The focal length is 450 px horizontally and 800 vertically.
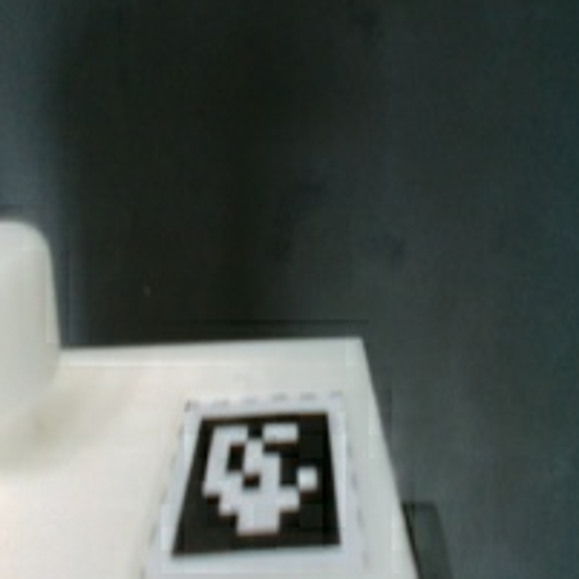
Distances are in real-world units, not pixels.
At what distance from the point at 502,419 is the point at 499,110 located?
0.057 m

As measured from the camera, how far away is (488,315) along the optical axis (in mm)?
142

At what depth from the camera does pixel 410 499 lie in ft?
0.501

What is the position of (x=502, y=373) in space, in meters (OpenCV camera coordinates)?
(0.069, 0.015, 0.146)

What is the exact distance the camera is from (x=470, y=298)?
14.1 centimetres

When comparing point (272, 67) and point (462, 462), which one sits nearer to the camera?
point (272, 67)

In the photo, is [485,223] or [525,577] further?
[525,577]

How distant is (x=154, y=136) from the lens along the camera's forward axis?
0.427 feet

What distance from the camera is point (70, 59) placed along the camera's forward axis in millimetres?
126

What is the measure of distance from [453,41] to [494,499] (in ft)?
0.286

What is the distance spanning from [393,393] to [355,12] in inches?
2.63

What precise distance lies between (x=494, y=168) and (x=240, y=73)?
0.076m

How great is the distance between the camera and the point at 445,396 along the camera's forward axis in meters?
0.147

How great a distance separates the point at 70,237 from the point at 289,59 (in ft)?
0.228

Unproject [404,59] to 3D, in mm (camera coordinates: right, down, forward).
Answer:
(33, -37, 128)

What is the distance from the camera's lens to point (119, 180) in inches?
5.20

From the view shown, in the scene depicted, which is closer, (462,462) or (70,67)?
(70,67)

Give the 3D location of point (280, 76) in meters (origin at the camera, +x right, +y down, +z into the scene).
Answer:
(-0.002, -0.034, 0.128)

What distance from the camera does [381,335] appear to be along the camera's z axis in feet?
0.467

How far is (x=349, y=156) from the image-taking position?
0.435 feet

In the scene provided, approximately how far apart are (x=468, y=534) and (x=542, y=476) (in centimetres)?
2.7
